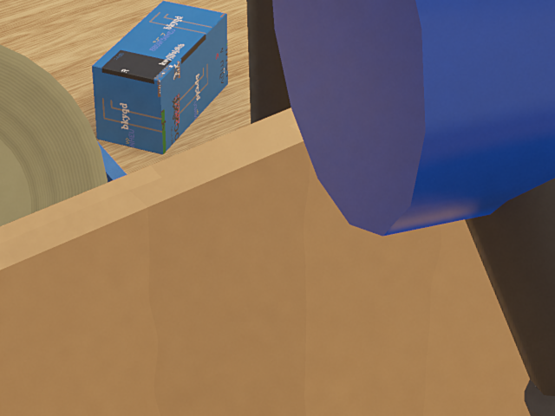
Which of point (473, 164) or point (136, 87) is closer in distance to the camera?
point (473, 164)

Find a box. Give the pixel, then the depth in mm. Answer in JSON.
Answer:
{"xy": [160, 76], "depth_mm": 1254}

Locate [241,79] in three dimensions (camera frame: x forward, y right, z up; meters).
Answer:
(1.402, -0.034, 0.120)

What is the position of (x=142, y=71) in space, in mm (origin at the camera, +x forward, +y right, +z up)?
(1261, -113, 115)

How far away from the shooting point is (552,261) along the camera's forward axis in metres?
0.27

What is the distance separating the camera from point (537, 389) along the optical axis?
11.50 inches

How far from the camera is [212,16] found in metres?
1.35

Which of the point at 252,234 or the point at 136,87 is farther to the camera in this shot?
the point at 136,87

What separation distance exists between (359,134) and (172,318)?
253 mm

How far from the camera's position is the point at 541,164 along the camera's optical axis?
258 mm

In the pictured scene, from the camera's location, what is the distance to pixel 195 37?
1.31m

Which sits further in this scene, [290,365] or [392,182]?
[290,365]

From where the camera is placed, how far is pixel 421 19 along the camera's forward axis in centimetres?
23.6

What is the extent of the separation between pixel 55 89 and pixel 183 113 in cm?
36.1

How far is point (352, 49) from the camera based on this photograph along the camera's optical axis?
267 millimetres

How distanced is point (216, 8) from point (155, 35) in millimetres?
218

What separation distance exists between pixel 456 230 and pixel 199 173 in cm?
14.2

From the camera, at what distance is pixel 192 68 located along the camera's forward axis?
1.31m
